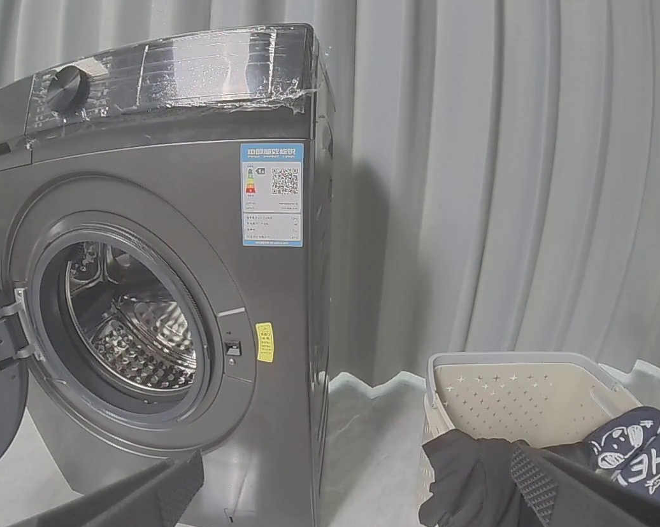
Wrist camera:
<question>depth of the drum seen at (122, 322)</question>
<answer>roughly 28.5 in</answer>
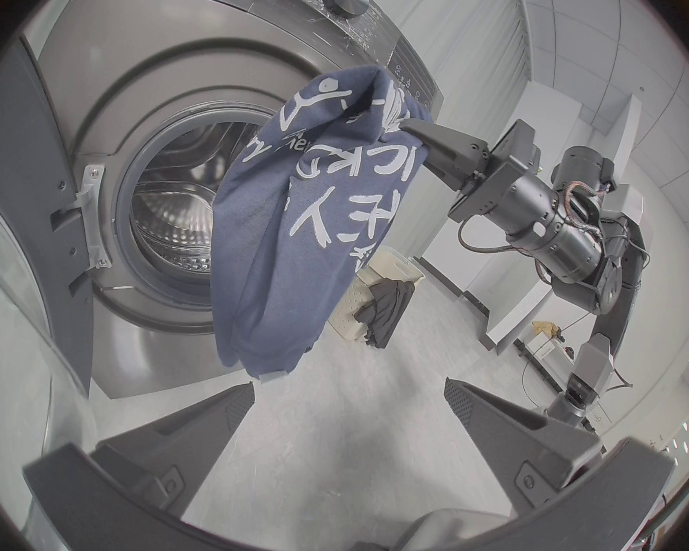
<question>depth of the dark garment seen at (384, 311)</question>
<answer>roughly 27.9 in</answer>
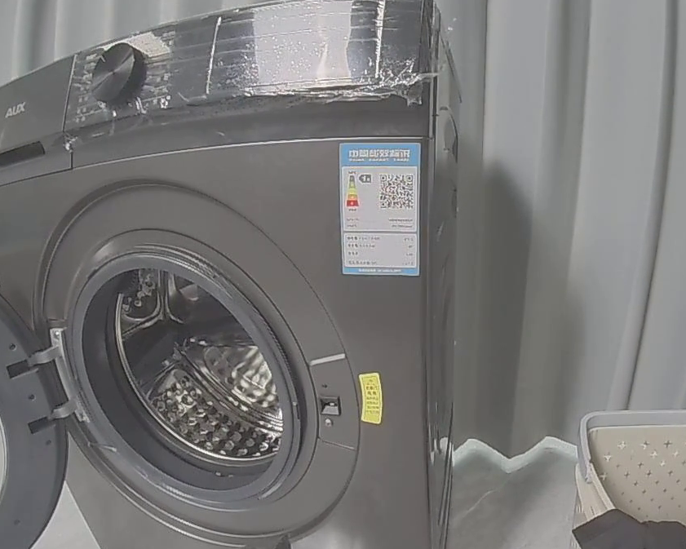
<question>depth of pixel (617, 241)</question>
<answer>roughly 30.8 in</answer>
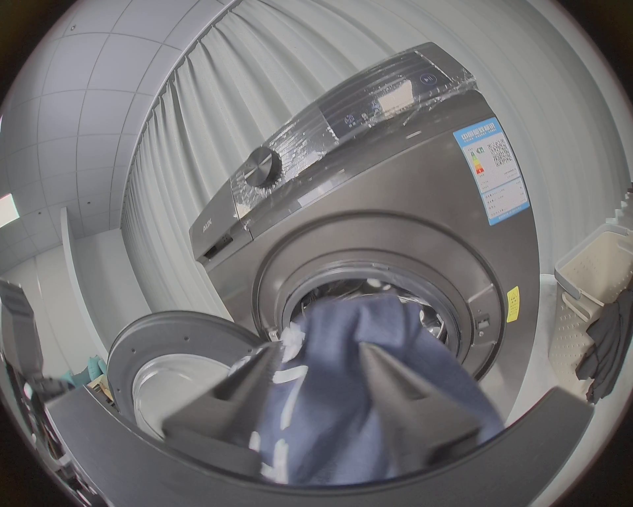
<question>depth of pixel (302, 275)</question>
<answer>roughly 10.7 in</answer>
